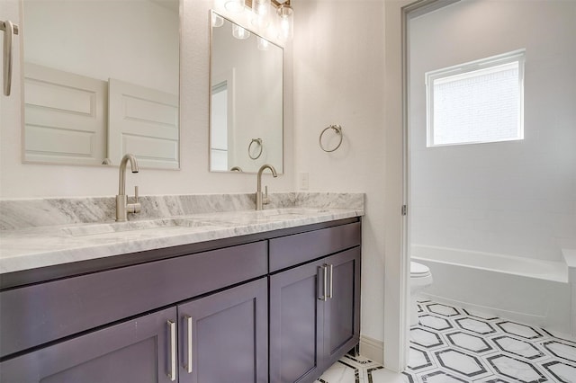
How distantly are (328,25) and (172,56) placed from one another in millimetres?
1057

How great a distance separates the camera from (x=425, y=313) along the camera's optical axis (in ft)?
7.77

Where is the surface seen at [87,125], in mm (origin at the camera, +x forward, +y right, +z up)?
(1207, -806, 266)

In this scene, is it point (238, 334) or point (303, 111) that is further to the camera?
point (303, 111)

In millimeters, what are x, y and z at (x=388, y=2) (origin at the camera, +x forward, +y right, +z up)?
(1642, 549, 1037)

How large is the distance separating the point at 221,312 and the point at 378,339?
1.11m

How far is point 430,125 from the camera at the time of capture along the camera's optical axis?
3.22 meters

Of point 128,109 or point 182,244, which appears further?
point 128,109

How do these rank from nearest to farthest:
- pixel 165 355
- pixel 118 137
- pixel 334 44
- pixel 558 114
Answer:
1. pixel 165 355
2. pixel 118 137
3. pixel 334 44
4. pixel 558 114

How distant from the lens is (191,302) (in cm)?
89

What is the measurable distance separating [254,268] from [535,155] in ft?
9.04

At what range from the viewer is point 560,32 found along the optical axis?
2451 millimetres

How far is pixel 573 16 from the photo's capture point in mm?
2389

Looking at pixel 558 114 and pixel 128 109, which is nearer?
pixel 128 109

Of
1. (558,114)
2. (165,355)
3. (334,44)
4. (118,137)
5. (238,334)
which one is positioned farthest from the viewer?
(558,114)

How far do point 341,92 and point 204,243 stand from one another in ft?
4.50

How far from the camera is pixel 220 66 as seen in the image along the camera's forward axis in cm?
168

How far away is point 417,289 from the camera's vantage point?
208 centimetres

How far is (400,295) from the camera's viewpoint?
161 centimetres

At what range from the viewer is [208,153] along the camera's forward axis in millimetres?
1620

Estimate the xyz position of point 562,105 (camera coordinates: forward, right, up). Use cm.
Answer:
(246, 225, 70)

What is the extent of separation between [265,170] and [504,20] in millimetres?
2602

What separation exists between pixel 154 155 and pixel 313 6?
1490 mm
